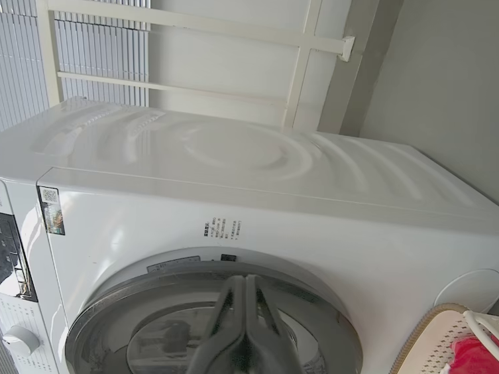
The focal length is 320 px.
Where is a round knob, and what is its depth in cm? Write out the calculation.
Position in the image: (21, 341)
Endpoints: (8, 329), (31, 352)
Size in pixels = sqrt((31 - 8)**2 + (352 - 329)**2) = 33 px
True size ~ 5.4 cm
Distance = focal length * true size / size in pixels = 320 * 5.4 / 33 = 52.4 cm
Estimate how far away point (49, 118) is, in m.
0.594
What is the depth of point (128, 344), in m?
0.520
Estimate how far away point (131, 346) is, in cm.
52.4
